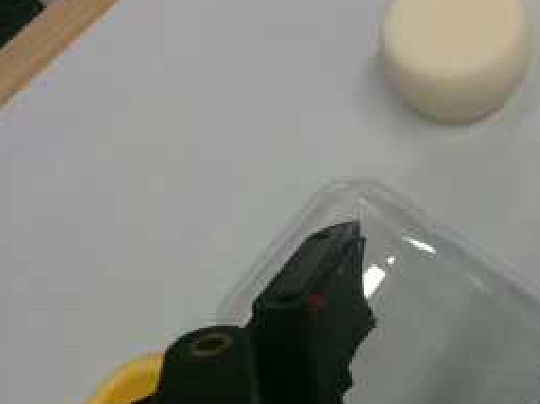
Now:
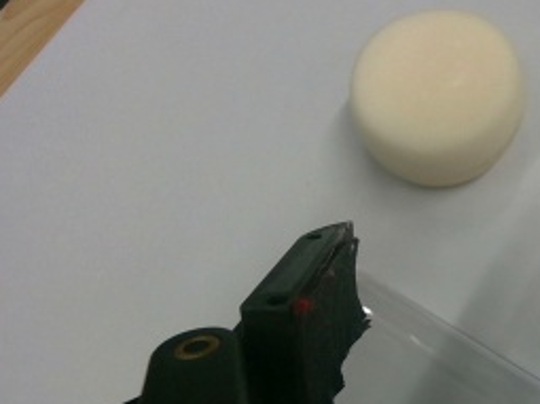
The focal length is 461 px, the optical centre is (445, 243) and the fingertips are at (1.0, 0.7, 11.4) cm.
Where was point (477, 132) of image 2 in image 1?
[488, 70]
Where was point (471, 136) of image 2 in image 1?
[483, 74]
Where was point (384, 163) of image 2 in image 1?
[408, 101]
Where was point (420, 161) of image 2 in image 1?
[438, 99]
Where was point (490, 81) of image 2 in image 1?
[500, 23]
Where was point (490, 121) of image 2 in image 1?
[499, 60]
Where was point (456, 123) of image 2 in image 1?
[471, 59]
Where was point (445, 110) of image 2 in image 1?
[462, 48]
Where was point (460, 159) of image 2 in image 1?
[474, 97]
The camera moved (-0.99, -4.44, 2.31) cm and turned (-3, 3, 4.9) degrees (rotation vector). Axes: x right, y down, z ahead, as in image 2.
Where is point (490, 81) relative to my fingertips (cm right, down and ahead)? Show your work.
Match in image 1: (500, 23)
Lens distortion: small
Corrected for the turn = (500, 23) rotated by (3, -3, -4.9) degrees = (456, -9)
Shift in y = -9 − 81 = -90 px
Pixels from centre = -9 − 243 = -252 px
Depth = (focal length × move down − pixels from centre × move ahead) ÷ shift = (461 × (-4.44) − (-252) × 2.31) ÷ (-90) = (-2046.84 − (-582.12)) ÷ (-90) = -1464.72 ÷ (-90) = 16.3 cm
Right of the camera = (x − centre x) × depth ÷ focal length = (490 − 445) × 16.3 ÷ 461 = 1.6 cm
Down from the camera = (y − centre y) × depth ÷ focal length = (81 − 243) × 16.3 ÷ 461 = -5.7 cm
Offset = (right, down, depth) − fingertips = (1.6, -5.7, 16.3) − (1.0, 0.7, 11.4) = (0.6, -6.4, 4.9) cm
Between the fingers? no
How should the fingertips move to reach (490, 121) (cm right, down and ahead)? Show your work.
Match in image 1: (499, 60)
Lens distortion: small
Corrected for the turn = (499, 60) rotated by (3, -3, -4.9) degrees = (458, 29)
Shift in y = 29 − 121 = -92 px
Pixels from centre = 29 − 243 = -214 px
Depth = (focal length × move down − pixels from centre × move ahead) ÷ shift = (461 × (-4.44) − (-214) × 2.31) ÷ (-92) = (-2046.84 − (-494.34)) ÷ (-92) = -1552.5 ÷ (-92) = 16.9 cm
Right of the camera = (x − centre x) × depth ÷ focal length = (490 − 445) × 16.9 ÷ 461 = 1.6 cm
Down from the camera = (y − centre y) × depth ÷ focal length = (121 − 243) × 16.9 ÷ 461 = -4.5 cm
Offset = (right, down, depth) − fingertips = (1.6, -4.5, 16.9) − (1.0, 0.7, 11.4) = (0.6, -5.2, 5.5) cm
Between the fingers? no
